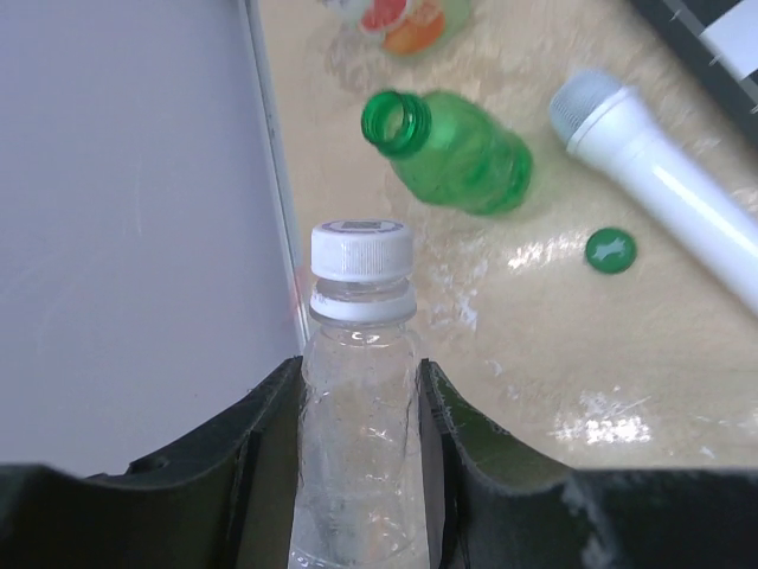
required jaw opening for the green bottle cap at <611, 248>: 2.9 centimetres.
distance from the white cap at <351, 249> to the green bottle cap at <611, 248>: 22.7 centimetres.
estimated depth of the white cap at <351, 249>: 12.4 centimetres.
